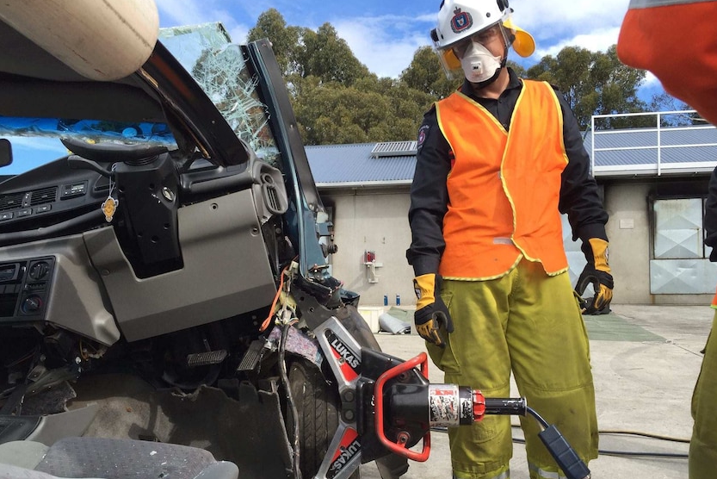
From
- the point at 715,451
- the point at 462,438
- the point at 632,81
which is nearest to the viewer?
the point at 715,451

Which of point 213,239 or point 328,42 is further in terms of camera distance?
point 328,42

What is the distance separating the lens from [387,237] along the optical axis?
538 inches

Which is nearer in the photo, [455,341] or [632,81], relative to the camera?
[455,341]

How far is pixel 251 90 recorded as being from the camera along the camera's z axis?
2748mm

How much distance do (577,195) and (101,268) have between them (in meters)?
1.98

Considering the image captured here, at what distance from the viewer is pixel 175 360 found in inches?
101

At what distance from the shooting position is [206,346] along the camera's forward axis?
2.52 meters

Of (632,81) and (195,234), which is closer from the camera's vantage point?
(195,234)

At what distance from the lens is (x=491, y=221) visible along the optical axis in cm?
221

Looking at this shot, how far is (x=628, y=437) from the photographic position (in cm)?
378

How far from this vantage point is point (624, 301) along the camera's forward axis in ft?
42.1

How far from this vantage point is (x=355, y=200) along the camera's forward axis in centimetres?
1395

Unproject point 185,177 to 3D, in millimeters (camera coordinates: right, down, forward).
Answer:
(-697, -248, 2322)

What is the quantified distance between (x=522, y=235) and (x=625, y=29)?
0.97 m

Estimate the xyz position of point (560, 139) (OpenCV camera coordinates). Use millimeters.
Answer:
(804, -395, 2301)

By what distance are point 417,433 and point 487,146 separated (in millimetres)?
1113

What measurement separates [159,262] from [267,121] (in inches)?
34.6

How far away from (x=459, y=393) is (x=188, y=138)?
4.46 ft

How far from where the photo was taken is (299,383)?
240 cm

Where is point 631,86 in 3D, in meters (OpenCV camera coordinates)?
(15.16, -8.49, 32.17)

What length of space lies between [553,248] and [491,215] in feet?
0.91

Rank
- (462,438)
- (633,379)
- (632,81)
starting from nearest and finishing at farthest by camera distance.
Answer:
(462,438) < (633,379) < (632,81)
